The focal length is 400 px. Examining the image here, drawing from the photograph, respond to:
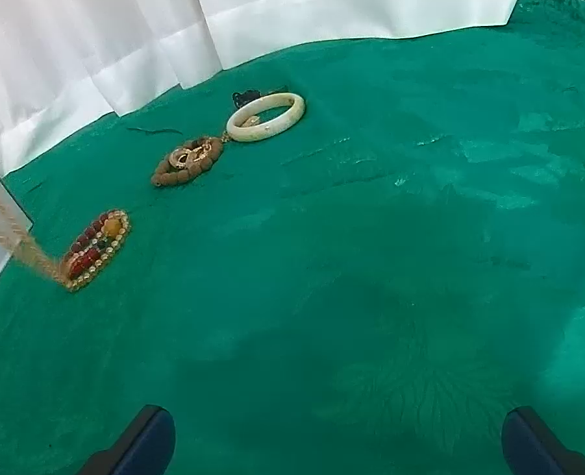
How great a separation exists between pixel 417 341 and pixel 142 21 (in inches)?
23.88

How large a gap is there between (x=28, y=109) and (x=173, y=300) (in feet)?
2.144

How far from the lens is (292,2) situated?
498mm

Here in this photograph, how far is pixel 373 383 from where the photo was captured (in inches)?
6.16

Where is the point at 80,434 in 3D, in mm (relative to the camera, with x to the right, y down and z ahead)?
(-126, 107, 185)

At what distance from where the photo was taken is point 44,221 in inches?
16.92

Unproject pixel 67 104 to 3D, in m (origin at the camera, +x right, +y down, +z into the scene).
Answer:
(-0.420, -0.256, 0.630)

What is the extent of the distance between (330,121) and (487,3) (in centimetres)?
30.8

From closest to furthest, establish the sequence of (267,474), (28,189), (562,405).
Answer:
(562,405), (267,474), (28,189)

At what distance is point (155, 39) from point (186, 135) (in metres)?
0.231

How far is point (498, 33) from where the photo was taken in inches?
15.87

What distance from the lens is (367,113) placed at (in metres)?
0.324

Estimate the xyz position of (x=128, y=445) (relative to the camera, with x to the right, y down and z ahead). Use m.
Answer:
(-0.043, 0.050, 0.084)

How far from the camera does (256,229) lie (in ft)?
0.844

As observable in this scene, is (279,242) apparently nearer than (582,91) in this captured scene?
Yes

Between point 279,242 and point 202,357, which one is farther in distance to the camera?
point 279,242

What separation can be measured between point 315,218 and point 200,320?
0.092m

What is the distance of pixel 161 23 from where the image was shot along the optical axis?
1.649ft

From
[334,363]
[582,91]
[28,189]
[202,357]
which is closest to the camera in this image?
[334,363]

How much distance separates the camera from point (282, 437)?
0.152 meters

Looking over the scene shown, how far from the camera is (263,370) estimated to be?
7.07 inches

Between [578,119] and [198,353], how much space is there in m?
0.310

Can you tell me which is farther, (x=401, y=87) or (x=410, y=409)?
(x=401, y=87)
